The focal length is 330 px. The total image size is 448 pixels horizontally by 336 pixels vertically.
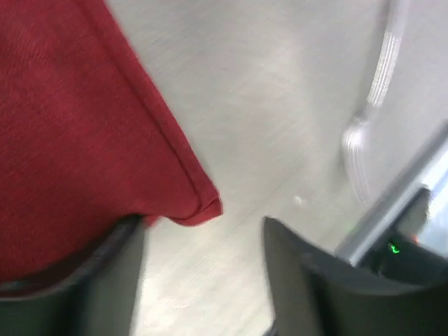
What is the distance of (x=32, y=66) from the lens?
102mm

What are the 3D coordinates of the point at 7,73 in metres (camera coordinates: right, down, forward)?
(-0.065, -0.029, 0.098)

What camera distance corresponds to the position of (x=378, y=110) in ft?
0.893

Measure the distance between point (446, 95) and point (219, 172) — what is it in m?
0.316

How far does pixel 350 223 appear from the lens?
0.308m

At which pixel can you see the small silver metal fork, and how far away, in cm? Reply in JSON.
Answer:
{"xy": [369, 105], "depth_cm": 26.0}

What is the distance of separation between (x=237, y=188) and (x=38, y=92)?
0.373ft

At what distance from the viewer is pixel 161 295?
0.576 ft

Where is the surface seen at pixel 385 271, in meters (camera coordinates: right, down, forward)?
(0.170, 0.109, 0.349)

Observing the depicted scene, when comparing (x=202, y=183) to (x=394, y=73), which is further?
(x=394, y=73)

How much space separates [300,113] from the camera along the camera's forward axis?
206 millimetres

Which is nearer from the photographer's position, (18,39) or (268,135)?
(18,39)

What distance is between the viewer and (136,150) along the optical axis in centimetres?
13.3

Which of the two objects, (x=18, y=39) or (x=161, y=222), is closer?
(x=18, y=39)

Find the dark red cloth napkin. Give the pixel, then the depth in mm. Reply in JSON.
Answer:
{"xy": [42, 130], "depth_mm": 108}

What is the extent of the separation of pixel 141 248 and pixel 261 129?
9.4 centimetres

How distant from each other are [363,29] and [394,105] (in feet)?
0.307

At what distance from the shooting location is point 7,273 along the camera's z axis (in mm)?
111

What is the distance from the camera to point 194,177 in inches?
6.15
